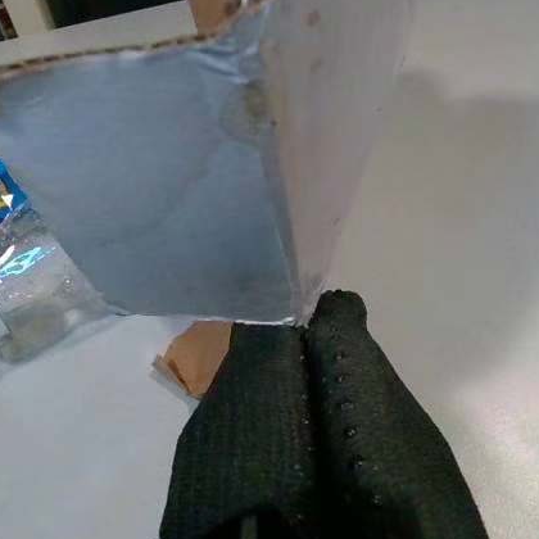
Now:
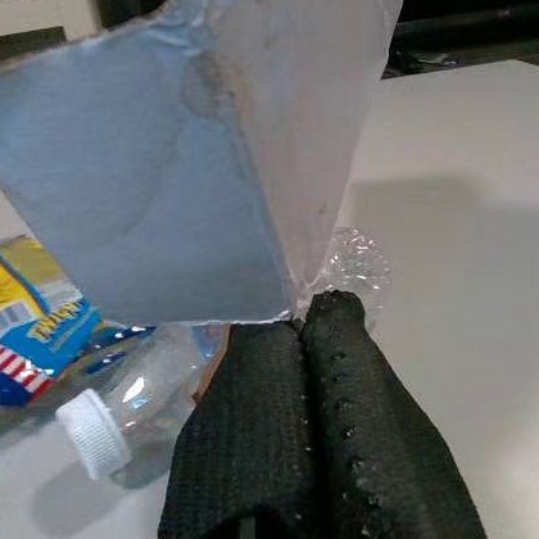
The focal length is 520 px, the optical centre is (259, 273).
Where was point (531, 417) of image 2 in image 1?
[422, 250]
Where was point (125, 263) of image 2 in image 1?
moved
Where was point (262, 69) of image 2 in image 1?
moved
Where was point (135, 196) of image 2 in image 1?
moved
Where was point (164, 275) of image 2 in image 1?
moved
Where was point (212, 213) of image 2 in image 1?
moved
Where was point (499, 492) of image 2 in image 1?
[381, 317]
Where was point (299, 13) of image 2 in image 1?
moved
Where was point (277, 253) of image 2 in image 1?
moved
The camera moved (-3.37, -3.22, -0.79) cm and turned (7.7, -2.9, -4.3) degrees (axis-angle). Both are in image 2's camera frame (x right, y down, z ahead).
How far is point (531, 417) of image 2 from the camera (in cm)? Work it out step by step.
In image 1: (422, 250)
Lens distortion: small
Without the rotation = (422, 250) rotated by (-7.7, 2.9, 4.3) degrees = (451, 334)
Shift in y = 334 - 417 = -83 px
Pixels from centre = 334 - 273 = 61 px
Depth = (focal length × move down - pixels from centre × move ahead) / shift = (520 × (-3.22) - 61 × (-0.79)) / (-83) = (-1674.4 - (-48.19)) / (-83) = -1626.21 / (-83) = 19.6 cm
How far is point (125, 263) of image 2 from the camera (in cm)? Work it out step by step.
In image 1: it moved, so can't triangulate
Estimated depth ≈ 7.0 cm
